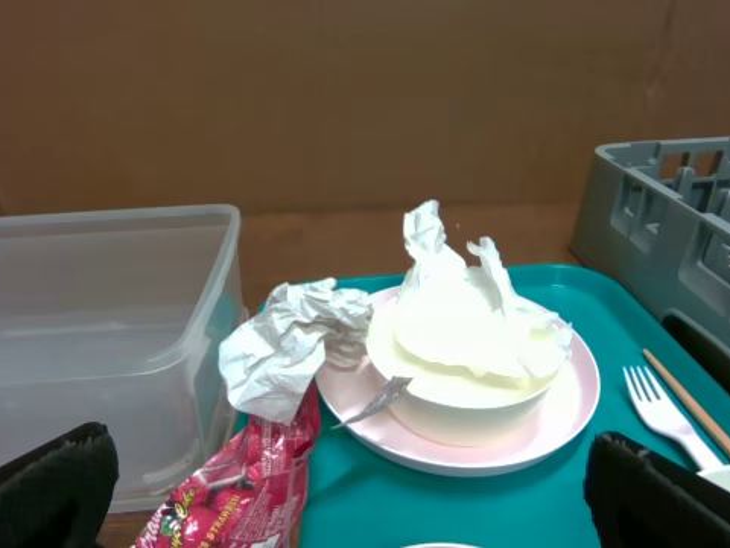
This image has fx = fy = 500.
How far is it, along the gripper's heading, from the fingertips to the small white bowl located at <464, 417>, in inches?
Approx. 5.2 in
Determine the left-right offset of the small white bowl located at <464, 417> from the fingertips. I need it in inches.
2.3 in right
